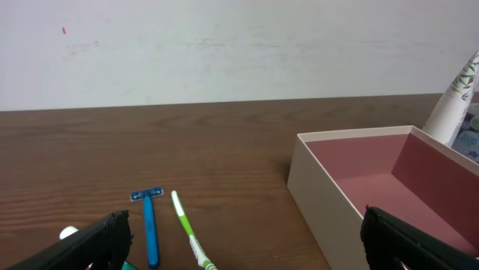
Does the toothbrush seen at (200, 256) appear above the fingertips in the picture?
No

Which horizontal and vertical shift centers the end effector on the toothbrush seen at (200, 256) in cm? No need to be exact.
Left: 4 cm, then down: 15 cm

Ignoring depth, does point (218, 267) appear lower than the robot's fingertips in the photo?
Yes

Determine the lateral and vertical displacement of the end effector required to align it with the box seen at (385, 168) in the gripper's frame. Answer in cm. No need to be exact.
Right: 23 cm, then down: 15 cm

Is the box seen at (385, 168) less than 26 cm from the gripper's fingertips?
No

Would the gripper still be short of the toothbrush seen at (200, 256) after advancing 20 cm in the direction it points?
No

